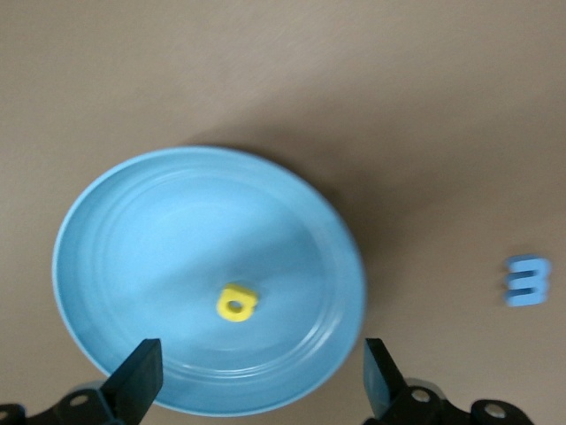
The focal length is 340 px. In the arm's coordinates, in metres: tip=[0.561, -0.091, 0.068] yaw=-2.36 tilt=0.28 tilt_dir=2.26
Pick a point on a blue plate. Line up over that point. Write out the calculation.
Blue plate: at (176, 230)
Going straight down, the gripper lands at: (272, 270)
Error right in the image ~ -0.062 m
Error up in the image ~ 0.028 m
Image right, in the arm's axes = (cos(yaw), sin(yaw)) = (cos(-2.36), sin(-2.36)) = (-0.710, -0.704)
Image up, in the arm's axes = (-sin(yaw), cos(yaw)) = (0.704, -0.710)
Move = error right * image right + error up * image up = -0.062 * (-0.710, -0.704) + 0.028 * (0.704, -0.710) = (0.064, 0.024) m
New position = tip + move = (0.561, -0.091) + (0.064, 0.024) = (0.625, -0.067) m
Length of the move = sqrt(0.064**2 + 0.024**2) = 0.068 m
Lined up before the move (within 0.02 m)? 0.068 >= 0.02, so no
